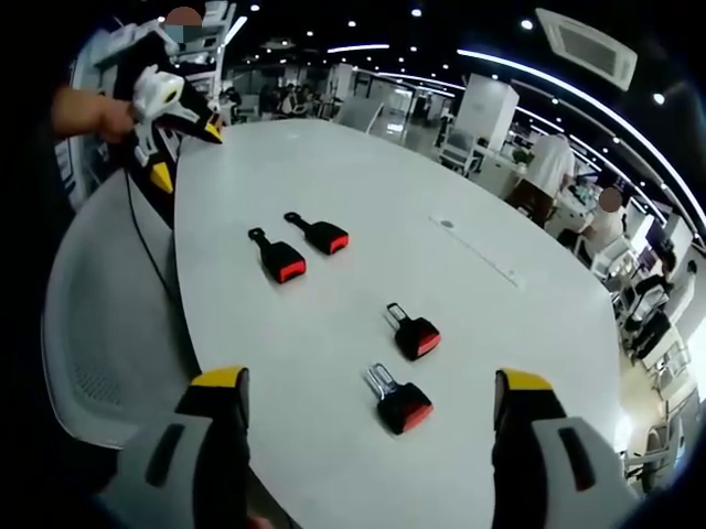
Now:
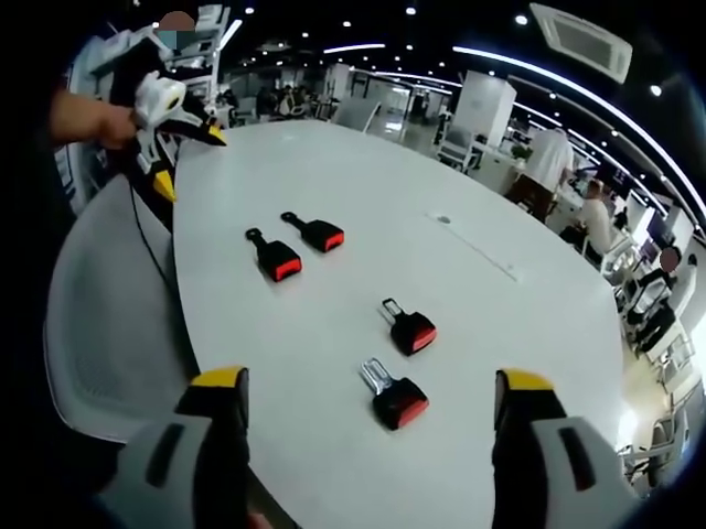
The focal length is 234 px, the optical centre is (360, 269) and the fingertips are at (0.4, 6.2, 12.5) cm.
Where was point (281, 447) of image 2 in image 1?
[284, 449]
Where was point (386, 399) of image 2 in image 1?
[390, 404]
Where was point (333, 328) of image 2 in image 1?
[338, 332]
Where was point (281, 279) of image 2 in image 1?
[285, 281]
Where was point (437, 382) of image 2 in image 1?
[441, 387]
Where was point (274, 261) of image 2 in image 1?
[278, 262]
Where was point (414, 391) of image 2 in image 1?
[418, 396]
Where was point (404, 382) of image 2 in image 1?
[408, 387]
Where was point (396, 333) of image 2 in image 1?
[400, 338]
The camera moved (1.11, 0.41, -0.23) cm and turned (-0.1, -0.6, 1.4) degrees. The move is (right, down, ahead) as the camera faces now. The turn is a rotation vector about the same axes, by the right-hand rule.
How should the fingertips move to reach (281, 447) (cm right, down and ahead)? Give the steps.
Match in image 1: (284, 449)
Lens distortion: too large to triangulate
Depth by eye: about 17.5 cm
Right of the camera: about -7.9 cm
Down from the camera: about 18.0 cm
Offset = (right, down, depth) - fingertips = (-7.9, 18.0, 17.5) - (0.4, 6.2, 12.5) = (-8.3, 11.8, 5.0) cm
If I closed now, would that point be between the fingertips? no
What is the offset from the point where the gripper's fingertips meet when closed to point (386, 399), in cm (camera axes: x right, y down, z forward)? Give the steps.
Match in image 1: (390, 404)
Lens distortion: too large to triangulate
Depth by eye: about 21.7 cm
Right of the camera: about 2.7 cm
Down from the camera: about 13.6 cm
Offset = (right, down, depth) - fingertips = (2.7, 13.6, 21.7) - (0.4, 6.2, 12.5) = (2.3, 7.4, 9.2) cm
If I closed now, would that point be between the fingertips? no
